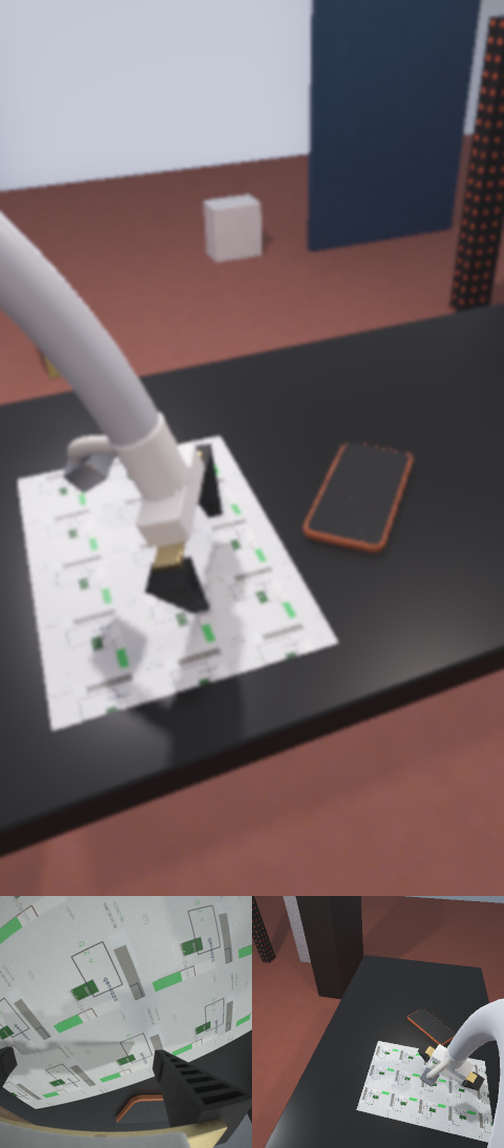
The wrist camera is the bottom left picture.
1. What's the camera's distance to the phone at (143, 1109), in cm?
18.0 centimeters.
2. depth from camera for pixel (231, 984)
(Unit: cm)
10.6 centimeters.
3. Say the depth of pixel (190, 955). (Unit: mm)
88 millimeters.
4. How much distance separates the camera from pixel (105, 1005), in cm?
9.9 centimeters.
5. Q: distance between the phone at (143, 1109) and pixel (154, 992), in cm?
14.5 centimeters.
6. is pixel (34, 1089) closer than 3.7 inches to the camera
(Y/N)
N.
